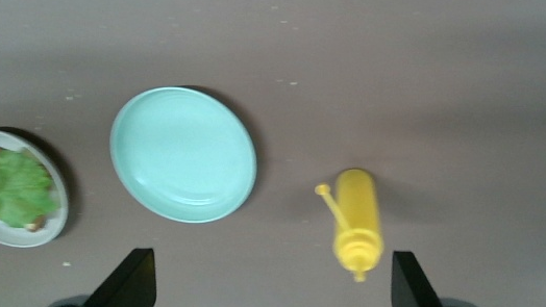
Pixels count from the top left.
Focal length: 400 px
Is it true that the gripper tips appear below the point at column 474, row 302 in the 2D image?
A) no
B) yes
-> A
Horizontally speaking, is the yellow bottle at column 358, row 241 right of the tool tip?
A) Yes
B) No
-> A
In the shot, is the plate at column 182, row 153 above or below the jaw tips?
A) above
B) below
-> A
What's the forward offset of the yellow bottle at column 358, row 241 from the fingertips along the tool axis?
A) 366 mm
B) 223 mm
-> B
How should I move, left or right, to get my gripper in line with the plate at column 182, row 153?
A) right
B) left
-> B
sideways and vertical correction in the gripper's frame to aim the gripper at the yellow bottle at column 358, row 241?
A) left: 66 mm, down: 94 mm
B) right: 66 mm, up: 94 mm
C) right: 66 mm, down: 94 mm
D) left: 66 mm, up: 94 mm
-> C
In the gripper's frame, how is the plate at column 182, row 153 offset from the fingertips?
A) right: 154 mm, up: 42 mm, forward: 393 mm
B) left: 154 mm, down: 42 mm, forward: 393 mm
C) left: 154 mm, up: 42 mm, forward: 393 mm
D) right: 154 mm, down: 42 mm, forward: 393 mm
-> B
